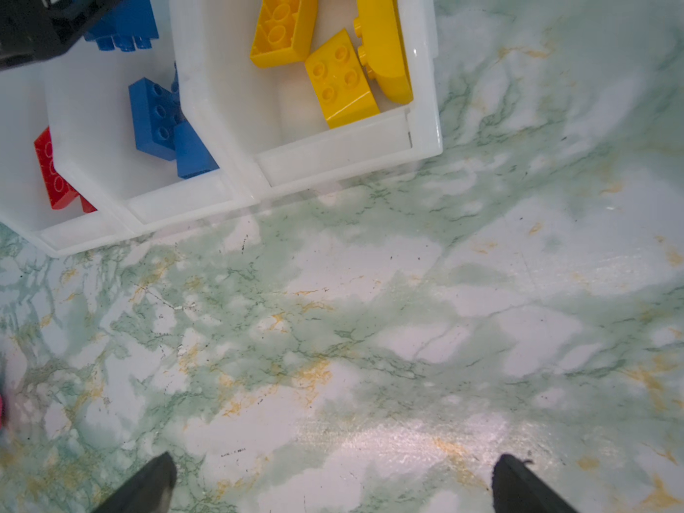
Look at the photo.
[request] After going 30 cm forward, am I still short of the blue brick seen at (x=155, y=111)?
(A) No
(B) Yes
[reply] A
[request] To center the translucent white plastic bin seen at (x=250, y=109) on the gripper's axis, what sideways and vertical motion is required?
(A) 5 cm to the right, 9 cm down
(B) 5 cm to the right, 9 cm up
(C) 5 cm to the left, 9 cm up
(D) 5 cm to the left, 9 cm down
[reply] C
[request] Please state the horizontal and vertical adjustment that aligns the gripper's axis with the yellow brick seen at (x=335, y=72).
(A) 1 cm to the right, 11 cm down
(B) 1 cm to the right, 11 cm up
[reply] B
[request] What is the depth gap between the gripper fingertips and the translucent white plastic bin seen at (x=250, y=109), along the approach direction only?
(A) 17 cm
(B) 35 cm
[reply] A
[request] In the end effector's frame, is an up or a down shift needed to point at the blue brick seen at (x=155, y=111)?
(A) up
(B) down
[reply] A
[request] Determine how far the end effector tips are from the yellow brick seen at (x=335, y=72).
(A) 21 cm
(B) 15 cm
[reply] A
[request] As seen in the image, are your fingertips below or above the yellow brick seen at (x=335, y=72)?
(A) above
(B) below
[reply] B
